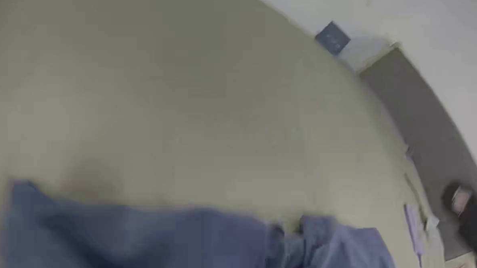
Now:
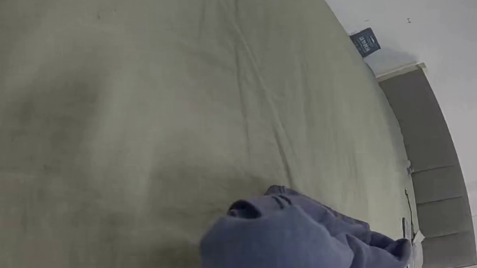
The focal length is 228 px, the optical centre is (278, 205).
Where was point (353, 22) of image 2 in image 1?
[314, 20]
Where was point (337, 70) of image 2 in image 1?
[266, 64]
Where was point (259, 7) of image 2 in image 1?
[144, 36]
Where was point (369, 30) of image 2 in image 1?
[332, 24]
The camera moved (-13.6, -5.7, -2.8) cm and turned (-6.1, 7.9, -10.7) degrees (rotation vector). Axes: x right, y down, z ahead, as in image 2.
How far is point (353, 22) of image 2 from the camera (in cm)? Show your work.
Same point in image 1: (314, 20)
Lens distortion: too large to triangulate
Depth: about 85.3 cm
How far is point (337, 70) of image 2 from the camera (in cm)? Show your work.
Same point in image 1: (266, 64)
Lens distortion: too large to triangulate
Depth: about 38.9 cm
